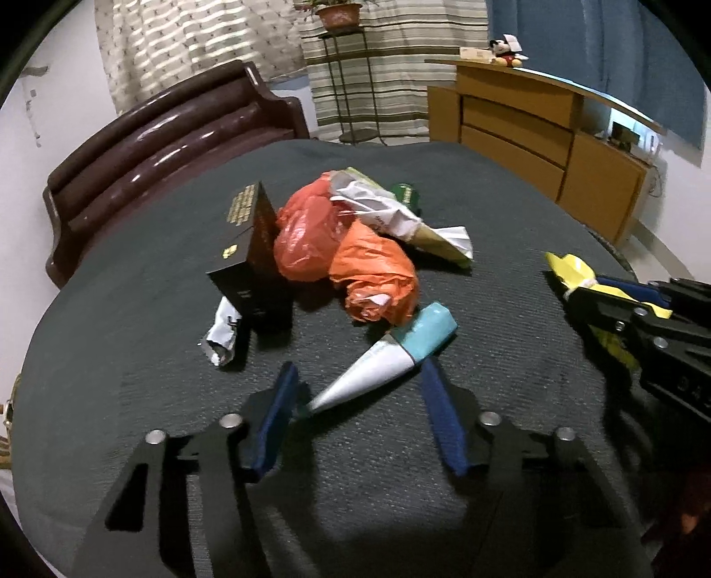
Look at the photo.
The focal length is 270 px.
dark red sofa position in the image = [156, 147]
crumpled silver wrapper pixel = [222, 331]
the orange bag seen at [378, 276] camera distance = 0.116 m
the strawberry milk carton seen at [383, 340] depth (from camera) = Strawberry milk carton not visible
